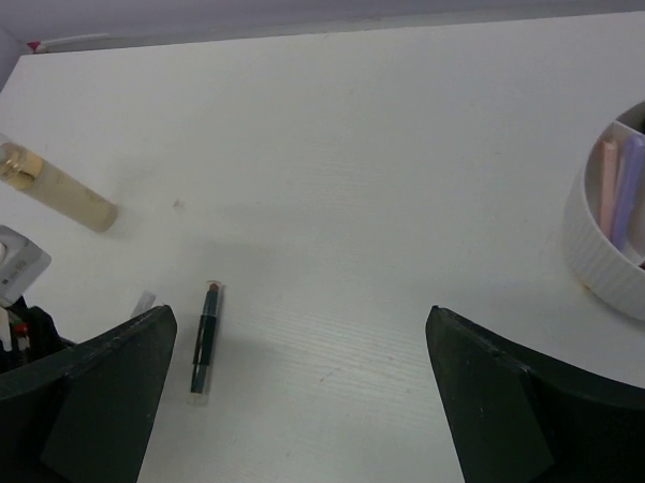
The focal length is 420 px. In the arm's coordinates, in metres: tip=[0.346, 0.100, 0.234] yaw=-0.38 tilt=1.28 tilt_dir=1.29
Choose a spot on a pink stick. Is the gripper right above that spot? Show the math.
Pink stick: at (609, 189)
Spot straight below the gripper: (396, 386)
Error right in the image: about 0.161 m
Error up in the image: about 0.111 m
Image right, in the arm's axes = (cos(yaw), sin(yaw)) = (cos(-0.38), sin(-0.38)) = (0.929, -0.371)
Image up, in the arm's axes = (-sin(yaw), cos(yaw)) = (0.371, 0.929)
Move = error right * image right + error up * image up = 0.161 * (0.929, -0.371) + 0.111 * (0.371, 0.929) = (0.191, 0.043) m
Goal = tip + move = (0.346, 0.100) + (0.191, 0.043) = (0.537, 0.143) m
Length of the move = sqrt(0.191^2 + 0.043^2) = 0.196 m
Lined up (within 0.02 m)? 0.196 >= 0.02, so no
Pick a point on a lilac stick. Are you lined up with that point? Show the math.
Lilac stick: at (629, 177)
Spot straight below the gripper: (396, 386)
Error right in the image: about 0.171 m
Error up in the image: about 0.113 m
Image right, in the arm's axes = (cos(yaw), sin(yaw)) = (cos(-0.38), sin(-0.38)) = (0.929, -0.371)
Image up, in the arm's axes = (-sin(yaw), cos(yaw)) = (0.371, 0.929)
Move = error right * image right + error up * image up = 0.171 * (0.929, -0.371) + 0.113 * (0.371, 0.929) = (0.201, 0.042) m
Goal = tip + move = (0.346, 0.100) + (0.201, 0.042) = (0.547, 0.142) m
Length of the move = sqrt(0.201^2 + 0.042^2) = 0.205 m
Lined up (within 0.02 m)? 0.205 >= 0.02, so no
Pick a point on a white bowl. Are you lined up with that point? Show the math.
White bowl: at (591, 252)
Spot straight below the gripper: (396, 386)
Error right in the image: about 0.143 m
Error up in the image: about 0.070 m
Image right, in the arm's axes = (cos(yaw), sin(yaw)) = (cos(-0.38), sin(-0.38)) = (0.929, -0.371)
Image up, in the arm's axes = (-sin(yaw), cos(yaw)) = (0.371, 0.929)
Move = error right * image right + error up * image up = 0.143 * (0.929, -0.371) + 0.070 * (0.371, 0.929) = (0.159, 0.012) m
Goal = tip + move = (0.346, 0.100) + (0.159, 0.012) = (0.505, 0.112) m
Length of the move = sqrt(0.159^2 + 0.012^2) = 0.159 m
Lined up (within 0.02 m)? 0.159 >= 0.02, so no
